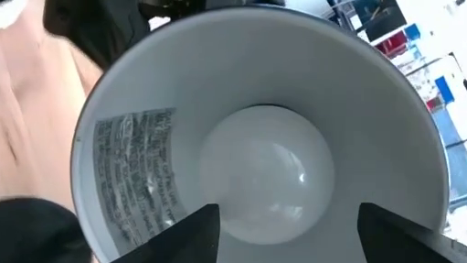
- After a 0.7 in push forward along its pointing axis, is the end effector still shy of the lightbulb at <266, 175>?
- yes
